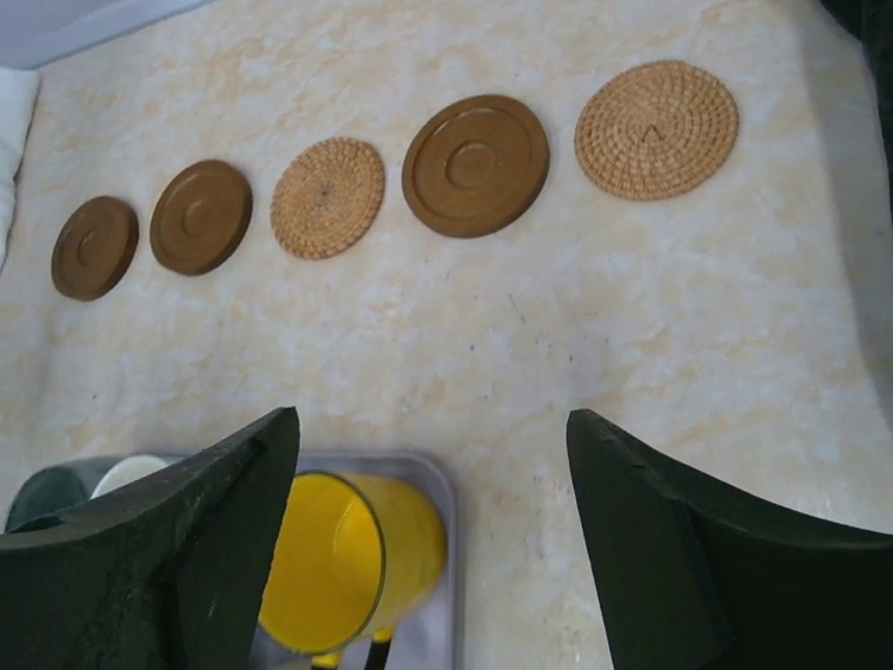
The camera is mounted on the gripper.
Does a band rising from the image's bottom edge touch the yellow cup before it touches the woven rattan disc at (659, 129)?
Yes.

With the photo rotated by two full turns, is the yellow cup to the left or right of the woven rattan disc?
Left.

Compared with the spot now at the image centre, does the woven rattan disc slip out of the picture later or earlier when the camera turns left?
Earlier.

